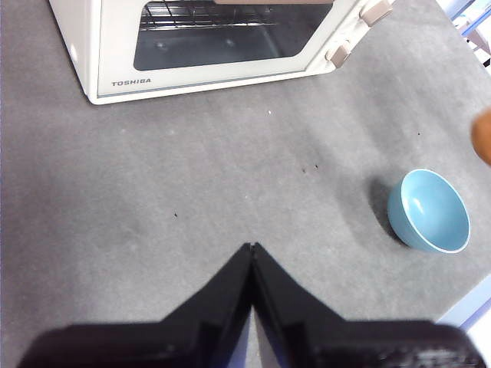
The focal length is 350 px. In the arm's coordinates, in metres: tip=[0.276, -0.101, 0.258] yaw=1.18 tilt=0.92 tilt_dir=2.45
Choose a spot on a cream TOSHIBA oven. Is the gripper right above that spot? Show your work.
Cream TOSHIBA oven: at (135, 49)
Going straight down, the gripper lands at: (157, 338)
Offset right in the picture ~ -0.063 m
Offset up in the picture ~ 0.230 m
Picture right, in the arm's axes = (cos(yaw), sin(yaw)) = (cos(1.18), sin(1.18)) = (0.381, 0.925)
Picture up, in the arm's axes = (-sin(yaw), cos(yaw)) = (-0.925, 0.381)
Move = offset right * picture right + offset up * picture up = -0.063 * (0.381, 0.925) + 0.230 * (-0.925, 0.381) = (-0.237, 0.029) m
New position = tip + move = (0.276, -0.101) + (-0.237, 0.029) = (0.039, -0.072) m
Length of the move = sqrt((-0.237)**2 + 0.029**2) = 0.239 m
Lined up (within 0.02 m)? 0.239 >= 0.02, so no
